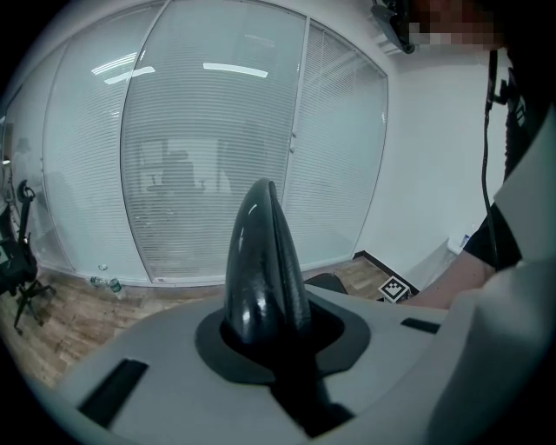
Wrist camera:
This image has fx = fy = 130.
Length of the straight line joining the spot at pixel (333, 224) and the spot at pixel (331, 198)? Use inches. About 11 inches
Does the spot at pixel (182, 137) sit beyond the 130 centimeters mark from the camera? No
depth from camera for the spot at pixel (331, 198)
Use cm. About 112 centimeters
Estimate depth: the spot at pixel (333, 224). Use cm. About 126 centimeters
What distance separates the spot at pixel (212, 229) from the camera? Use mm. About 867 millimeters
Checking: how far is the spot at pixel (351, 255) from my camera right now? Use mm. About 1624 millimeters
